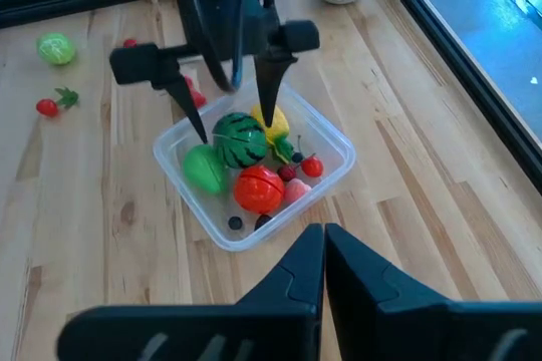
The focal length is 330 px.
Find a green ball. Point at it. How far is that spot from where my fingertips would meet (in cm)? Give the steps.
Where the fingertips would meet: at (325, 238), depth ≈ 10.9 cm
Green ball: at (55, 48), depth ≈ 49.0 cm
Forward = object depth − fingertip depth = 49.0 − 10.9 = 38.1 cm
Right of the fingertips ≈ -36.9 cm
Down from the fingertips ≈ -21.9 cm
Straight-line distance = √(forward² + right² + down²) = √(38.1² + (-36.9)² + (-21.9)²) = 57.4 cm
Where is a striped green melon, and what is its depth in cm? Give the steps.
Location: (239, 133)
Edges: (228, 114), (250, 165)
Size in pixels = √((250 − 228)² + (165 − 114)²) = 56 px
Physical size ≈ 6.5 cm
Distance from the camera = focal length × physical size ÷ size in pixels = 330 × 6.5 ÷ 56 = 38.3 cm
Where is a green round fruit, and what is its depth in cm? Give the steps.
Location: (203, 165)
Edges: (191, 150), (220, 192)
Size in pixels = √((220 − 191)² + (192 − 150)²) = 51 px
Physical size ≈ 6.0 cm
Distance from the camera = focal length × physical size ÷ size in pixels = 330 × 6.0 ÷ 51 = 38.8 cm
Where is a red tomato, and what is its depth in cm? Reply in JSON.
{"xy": [46, 106], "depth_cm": 45.2}
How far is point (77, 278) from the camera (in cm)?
35.7
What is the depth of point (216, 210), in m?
0.388
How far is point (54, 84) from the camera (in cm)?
49.7
